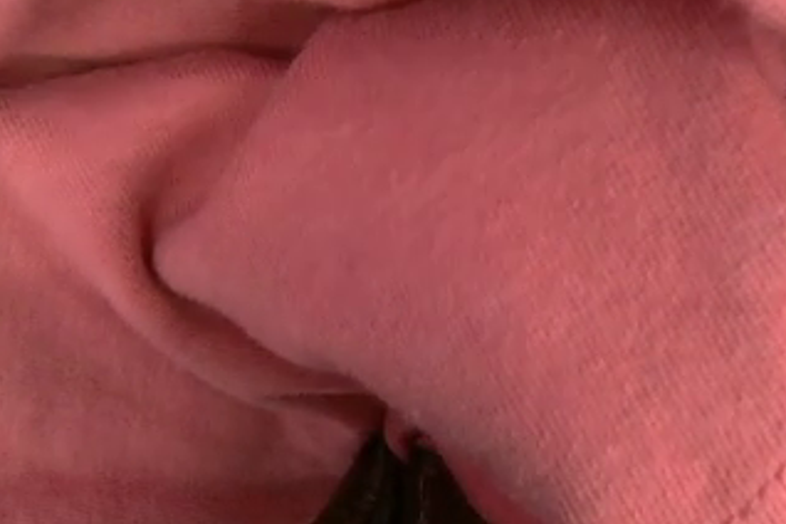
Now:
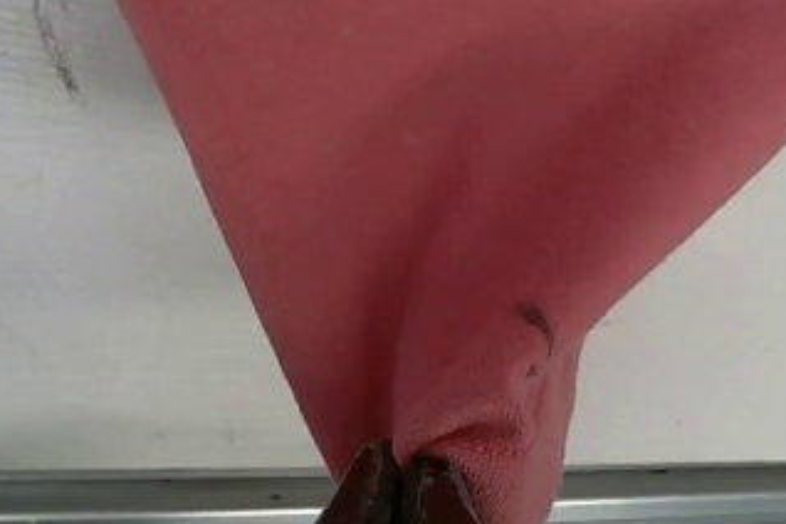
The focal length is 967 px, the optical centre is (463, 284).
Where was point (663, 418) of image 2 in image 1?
out of view
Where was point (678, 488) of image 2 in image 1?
out of view
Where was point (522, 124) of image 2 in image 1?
out of view
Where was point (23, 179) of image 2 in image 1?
out of view
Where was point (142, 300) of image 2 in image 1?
out of view
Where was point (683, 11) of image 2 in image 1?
out of view
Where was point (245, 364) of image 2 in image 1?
out of view
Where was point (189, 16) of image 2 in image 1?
out of view
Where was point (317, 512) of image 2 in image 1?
on the gripper
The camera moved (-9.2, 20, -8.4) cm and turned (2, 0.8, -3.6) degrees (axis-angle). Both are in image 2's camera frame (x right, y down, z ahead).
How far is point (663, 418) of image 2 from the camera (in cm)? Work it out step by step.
In image 1: out of view, so can't triangulate
Estimated depth: about 33.5 cm
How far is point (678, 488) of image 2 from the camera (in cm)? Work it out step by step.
In image 1: out of view, so can't triangulate
Estimated depth: about 35.2 cm
